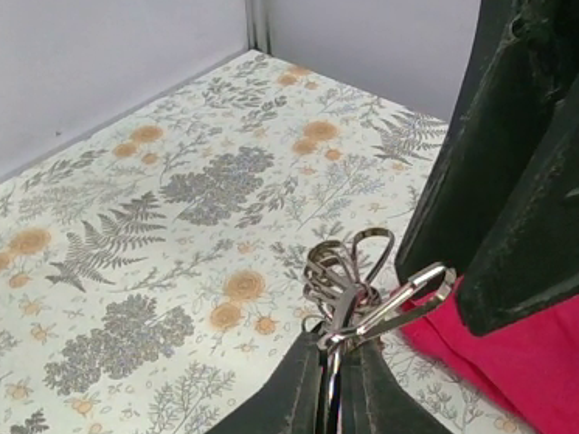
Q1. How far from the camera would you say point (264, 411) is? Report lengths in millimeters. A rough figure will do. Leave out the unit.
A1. 93

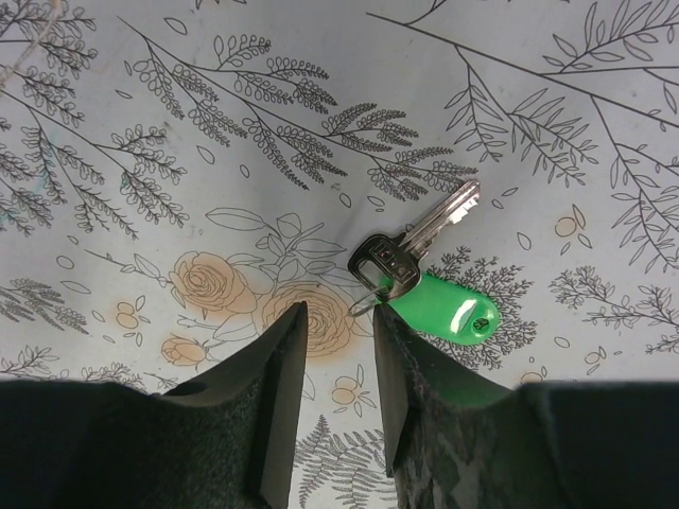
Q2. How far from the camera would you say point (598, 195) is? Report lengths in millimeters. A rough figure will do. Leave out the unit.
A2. 135

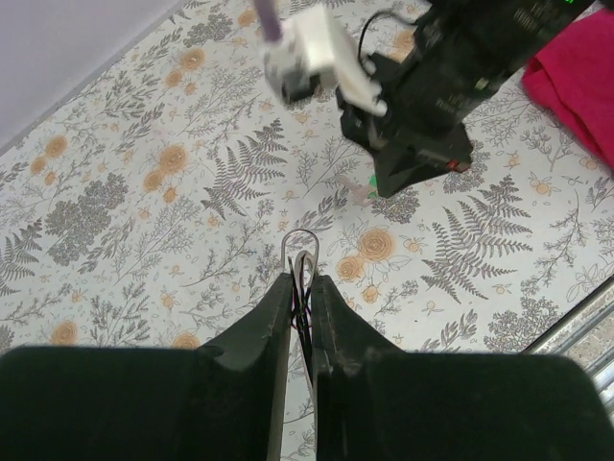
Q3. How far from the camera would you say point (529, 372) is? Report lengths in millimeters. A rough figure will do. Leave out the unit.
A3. 33

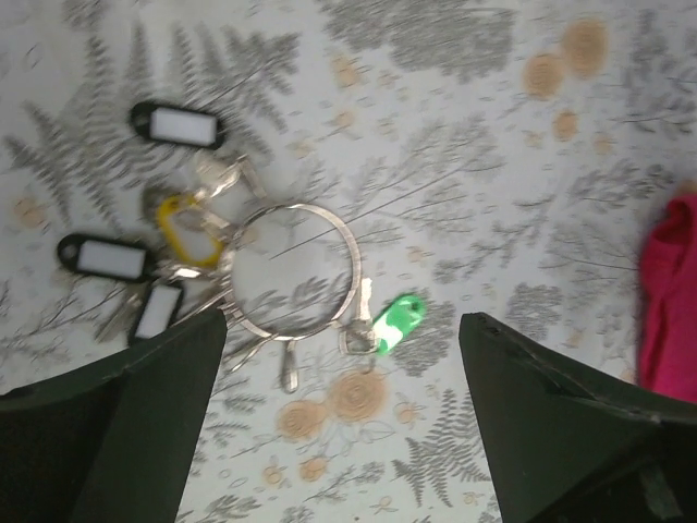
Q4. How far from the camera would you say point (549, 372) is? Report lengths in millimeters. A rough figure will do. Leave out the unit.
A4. 90

